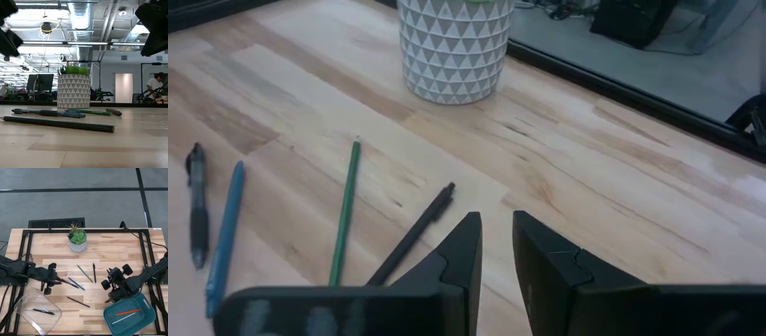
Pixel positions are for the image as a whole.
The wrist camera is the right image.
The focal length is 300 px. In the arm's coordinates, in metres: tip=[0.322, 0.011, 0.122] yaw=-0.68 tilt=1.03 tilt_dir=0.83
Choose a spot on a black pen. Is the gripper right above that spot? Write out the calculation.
Black pen: at (416, 233)
Going straight down, the gripper lands at: (460, 316)
Gap right in the picture: about -0.040 m
Gap up in the picture: about 0.063 m
Picture right, in the arm's axes = (cos(yaw), sin(yaw)) = (cos(-0.68), sin(-0.68)) = (0.778, -0.629)
Picture up, in the arm's axes = (-sin(yaw), cos(yaw)) = (0.629, 0.778)
Move = gap right * picture right + gap up * picture up = -0.040 * (0.778, -0.629) + 0.063 * (0.629, 0.778) = (0.009, 0.074) m
Target = tip + move = (0.322, 0.011) + (0.009, 0.074) = (0.331, 0.085) m
Length of the move = sqrt(0.009^2 + 0.074^2) = 0.075 m
Lined up (within 0.02 m)? 0.075 >= 0.02, so no
